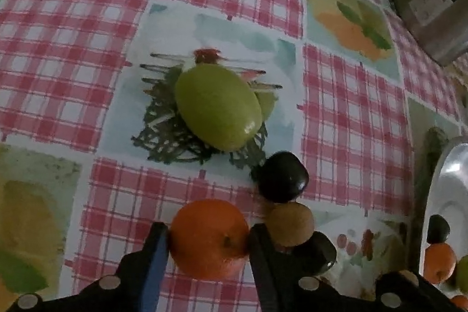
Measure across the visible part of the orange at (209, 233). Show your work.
Real size ≈ 3.8 cm
Opposite edges: (209, 198), (209, 280)
Size in the image = 280 − 198 = 82 px
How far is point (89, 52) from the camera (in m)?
0.160
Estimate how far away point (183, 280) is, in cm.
14.0
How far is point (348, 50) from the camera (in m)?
0.208
